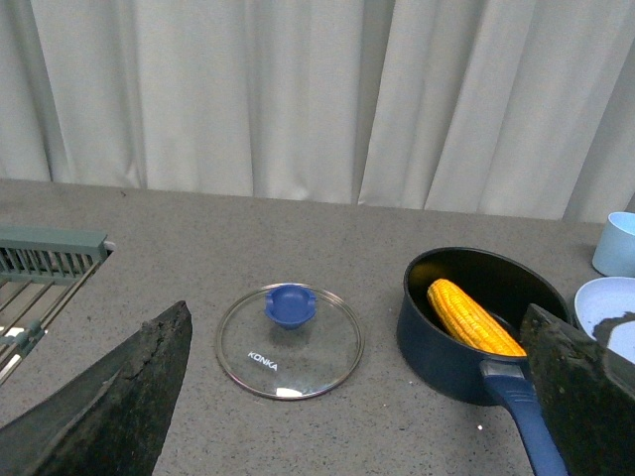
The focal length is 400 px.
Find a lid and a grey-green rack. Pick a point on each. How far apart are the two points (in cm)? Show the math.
Lid: at (291, 341), depth ≈ 45.6 cm
Grey-green rack: at (40, 268), depth ≈ 62.8 cm
Difference in the image plane ≈ 42.0 cm
Depth difference = 62.8 − 45.6 = 17.2 cm
Distance = √(difference in the image plane² + depth difference²) = √(42.0² + 17.2²) = 45.4 cm
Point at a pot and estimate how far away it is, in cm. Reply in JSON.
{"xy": [446, 347], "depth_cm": 37.2}
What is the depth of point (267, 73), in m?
0.63
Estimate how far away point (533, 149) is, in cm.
67.0
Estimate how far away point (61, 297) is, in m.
0.56
